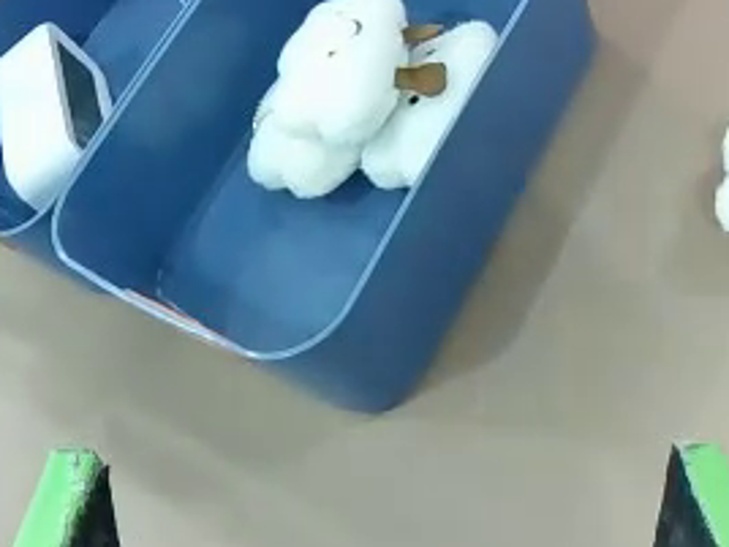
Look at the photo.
From this vantage point, how far off is pixel (548, 121)?
Answer:
49.2 cm
From where this photo was taken, how far away is pixel (395, 537)?
Answer:
44.8 cm
Measure how far pixel (548, 121) and pixel (102, 366) are from each other.
Answer:
29.4 cm
In this picture, how far from the camera is pixel (474, 180)?
Answer:
44.8 cm
Estimate depth: pixel (507, 292).
Answer:
48.2 cm
Tell me whether pixel (452, 385) is closer to the camera than pixel (102, 366). Write 1 for yes and 0 for no.
Answer:
1
How far do you reckon pixel (452, 385) is from pixel (474, 180)?
Answer:
9.9 cm
